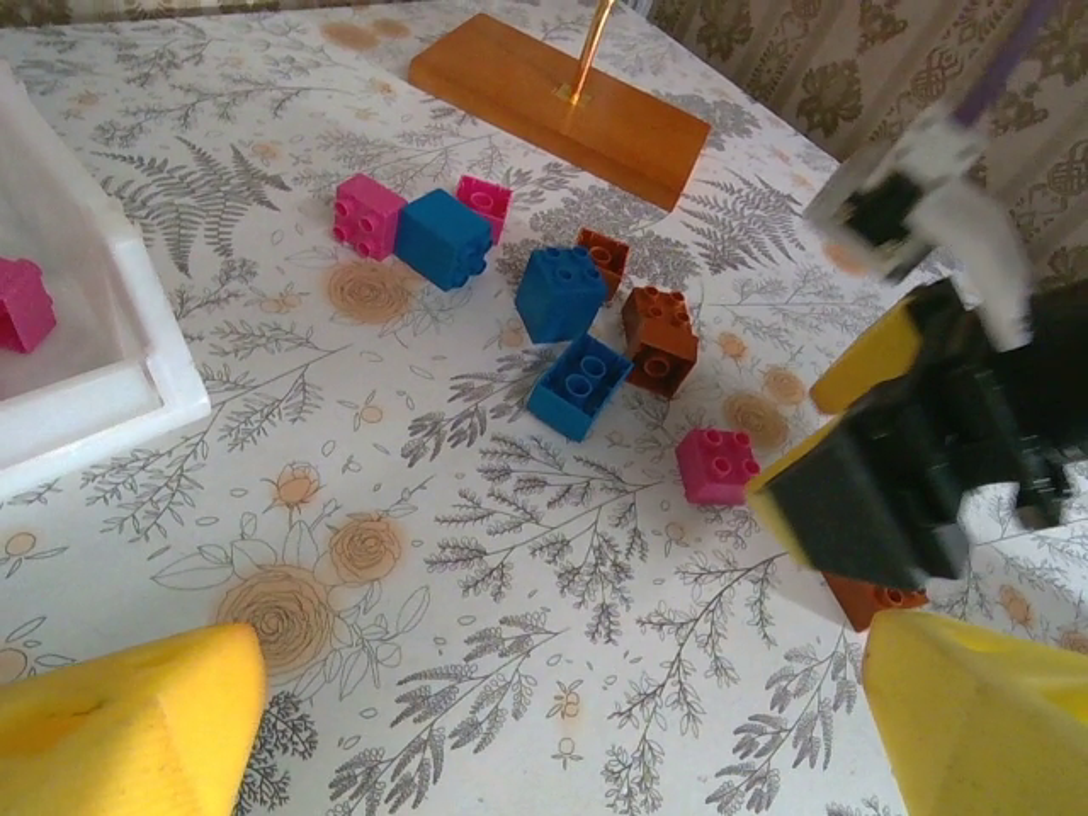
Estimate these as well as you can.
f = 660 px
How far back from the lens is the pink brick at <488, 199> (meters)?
Approx. 0.382 m
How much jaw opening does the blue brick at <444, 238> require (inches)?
Approx. 2.1 in
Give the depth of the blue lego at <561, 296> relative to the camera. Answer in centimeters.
Approx. 32.9 cm
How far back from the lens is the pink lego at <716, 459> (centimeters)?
Approx. 31.1 cm
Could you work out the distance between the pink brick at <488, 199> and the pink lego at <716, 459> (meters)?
Approx. 0.197 m
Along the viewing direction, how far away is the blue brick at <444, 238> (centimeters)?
Approx. 33.6 cm
